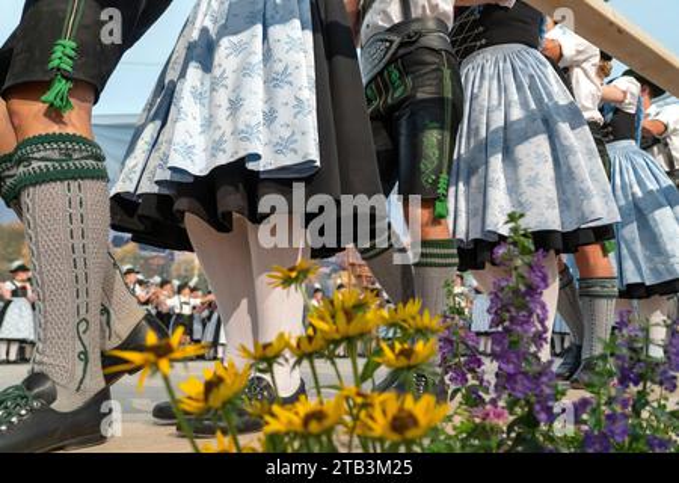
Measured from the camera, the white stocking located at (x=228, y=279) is 1.91 m away.
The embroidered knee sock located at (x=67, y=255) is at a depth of 1.57 m.
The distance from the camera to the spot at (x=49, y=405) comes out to 1.52 m.
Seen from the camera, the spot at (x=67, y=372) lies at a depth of 1.55 m.
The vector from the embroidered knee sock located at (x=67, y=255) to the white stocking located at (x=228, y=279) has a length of 0.40 m.
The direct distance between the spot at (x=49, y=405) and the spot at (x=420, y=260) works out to 0.77 m.
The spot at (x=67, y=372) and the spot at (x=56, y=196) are 0.24 m apart.
